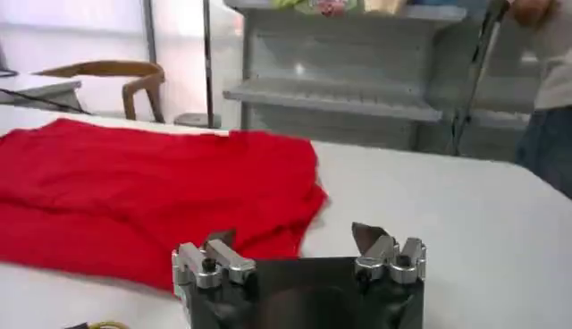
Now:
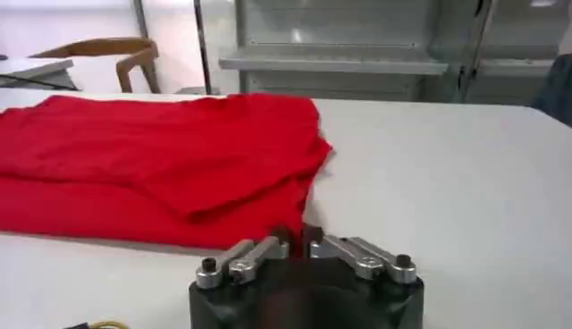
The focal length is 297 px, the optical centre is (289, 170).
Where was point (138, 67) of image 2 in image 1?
[143, 91]
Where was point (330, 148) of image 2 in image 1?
[325, 197]
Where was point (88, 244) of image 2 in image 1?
[81, 283]
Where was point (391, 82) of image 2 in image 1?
[387, 123]
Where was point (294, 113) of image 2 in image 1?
[293, 156]
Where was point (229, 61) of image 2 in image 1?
[233, 93]
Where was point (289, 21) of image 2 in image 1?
[293, 58]
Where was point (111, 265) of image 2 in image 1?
[101, 308]
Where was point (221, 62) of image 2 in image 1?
[225, 92]
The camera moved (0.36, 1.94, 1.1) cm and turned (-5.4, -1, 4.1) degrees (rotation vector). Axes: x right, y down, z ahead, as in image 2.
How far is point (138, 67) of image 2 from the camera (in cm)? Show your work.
In image 1: (143, 91)
Lens distortion: small
Without the rotation = (143, 91) rotated by (5.4, 1, -4.1) degrees = (139, 72)
Parallax in y = 72 − 67 = 5 px, too small to triangulate
Depth ≈ 188.4 cm
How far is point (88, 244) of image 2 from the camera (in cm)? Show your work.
In image 1: (81, 283)
Lens distortion: small
Without the rotation = (81, 283) rotated by (5.4, 1, -4.1) degrees = (102, 264)
Parallax in y = 264 − 244 = 20 px
Pixels from centre = 264 − 170 = 94 px
Depth = (focal length × move down − pixels from centre × move ahead) / parallax = (297 × 1.94 − 94 × 1.1) / 20 = (576.18 − 103.4) / 20 = 472.78 / 20 = 23.6 cm
